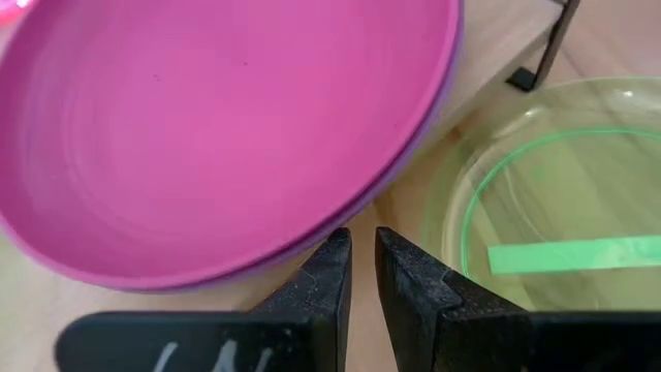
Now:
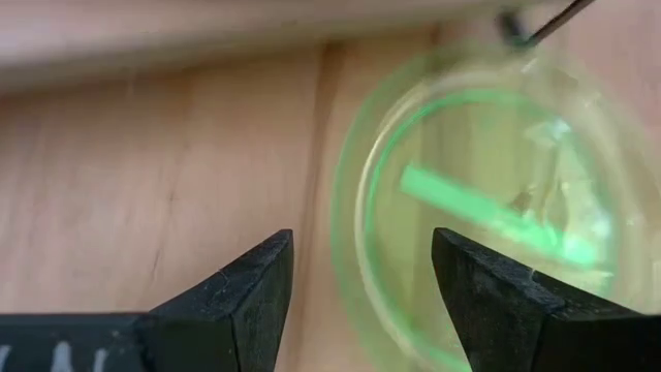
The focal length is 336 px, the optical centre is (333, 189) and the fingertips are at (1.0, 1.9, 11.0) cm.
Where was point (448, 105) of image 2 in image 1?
[496, 175]
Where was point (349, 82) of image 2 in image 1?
[402, 203]
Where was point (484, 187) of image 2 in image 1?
[578, 231]
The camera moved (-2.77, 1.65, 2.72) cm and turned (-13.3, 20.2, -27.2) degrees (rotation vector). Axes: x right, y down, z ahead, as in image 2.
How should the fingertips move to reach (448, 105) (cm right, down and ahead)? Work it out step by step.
Same point in image 1: (496, 175)
Lens distortion: small
With the camera's turn undone = (496, 175) rotated by (13.3, -20.2, 27.2) degrees = (378, 147)
Disparity in x = 378 - 448 = -70 px
Pixels from centre = 378 - 333 = 45 px
Depth = (focal length * move right - pixels from centre * move ahead) / disparity = (336 * (-2.77) - 45 * 2.72) / (-70) = (-930.72 - 122.4) / (-70) = -1053.12 / (-70) = 15.0 cm
Right of the camera = (x - centre x) * depth / focal length = (448 - 333) * 15.0 / 336 = 5.1 cm
Down from the camera = (y - centre y) * depth / focal length = (105 - 189) * 15.0 / 336 = -3.8 cm
Offset = (right, down, depth) - fingertips = (5.1, -3.8, 15.0) - (1.0, 1.9, 11.0) = (4.1, -5.7, 4.0) cm
Between the fingers? no
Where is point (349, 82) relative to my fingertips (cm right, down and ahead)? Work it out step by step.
Same point in image 1: (402, 203)
Lens distortion: small
With the camera's turn undone = (402, 203) rotated by (13.3, -20.2, 27.2) degrees = (291, 129)
Disparity in x = 291 - 349 = -58 px
Pixels from centre = 291 - 333 = -42 px
Depth = (focal length * move right - pixels from centre * move ahead) / disparity = (336 * (-2.77) - (-42) * 2.72) / (-58) = (-930.72 - (-114.24)) / (-58) = -816.48 / (-58) = 14.1 cm
Right of the camera = (x - centre x) * depth / focal length = (349 - 333) * 14.1 / 336 = 0.7 cm
Down from the camera = (y - centre y) * depth / focal length = (82 - 189) * 14.1 / 336 = -4.5 cm
Offset = (right, down, depth) - fingertips = (0.7, -4.5, 14.1) - (1.0, 1.9, 11.0) = (-0.3, -6.4, 3.1) cm
Between the fingers? no
